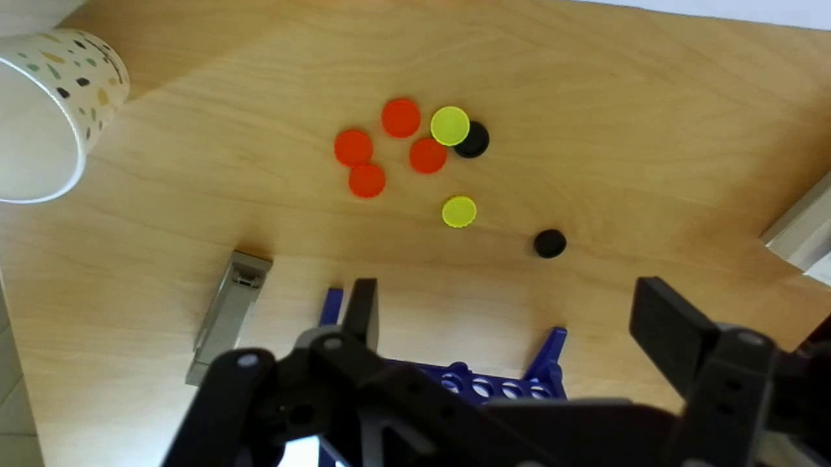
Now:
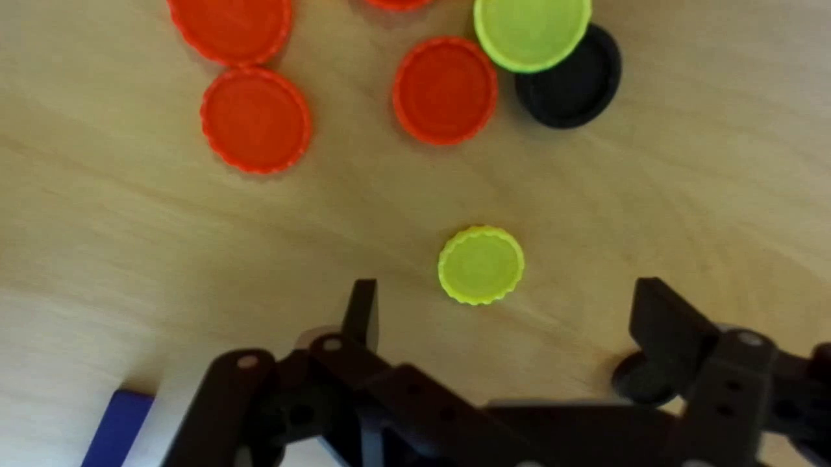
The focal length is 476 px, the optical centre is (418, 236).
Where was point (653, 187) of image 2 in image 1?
[520, 167]
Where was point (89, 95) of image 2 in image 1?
[311, 185]
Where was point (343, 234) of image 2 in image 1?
[403, 211]
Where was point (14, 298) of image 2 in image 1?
[290, 259]
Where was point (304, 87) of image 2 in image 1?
[379, 165]
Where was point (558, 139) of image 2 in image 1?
[475, 159]
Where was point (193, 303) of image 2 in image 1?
[352, 249]
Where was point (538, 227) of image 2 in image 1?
[478, 192]
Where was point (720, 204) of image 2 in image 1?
[551, 166]
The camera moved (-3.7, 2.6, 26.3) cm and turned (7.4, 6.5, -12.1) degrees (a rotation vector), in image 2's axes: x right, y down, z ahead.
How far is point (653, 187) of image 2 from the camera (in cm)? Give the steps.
Match in image 1: (520, 167)
Lens distortion: small
With the camera's turn undone = (520, 167) rotated by (-7.4, -6.5, 12.1) degrees = (470, 246)
Shift in x = 470 − 653 = -183 px
Pixels from centre = 470 − 418 = 52 px
Depth = (focal length × move right − pixels from centre × move ahead) ÷ shift = (476 × (-3.7) − 52 × 26.3) ÷ (-183) = (-1761.2 − 1367.6) ÷ (-183) = -3128.8 ÷ (-183) = 17.1 cm
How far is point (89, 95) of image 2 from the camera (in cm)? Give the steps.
Match in image 1: (311, 185)
Lens distortion: small
With the camera's turn undone = (311, 185) rotated by (-7.4, -6.5, 12.1) degrees = (261, 218)
Shift in x = 261 − 89 = 172 px
Pixels from centre = 261 − 418 = -157 px
Depth = (focal length × move right − pixels from centre × move ahead) ÷ shift = (476 × (-3.7) − (-157) × 26.3) ÷ 172 = (-1761.2 − (-4129.1)) ÷ 172 = 2367.9 ÷ 172 = 13.8 cm
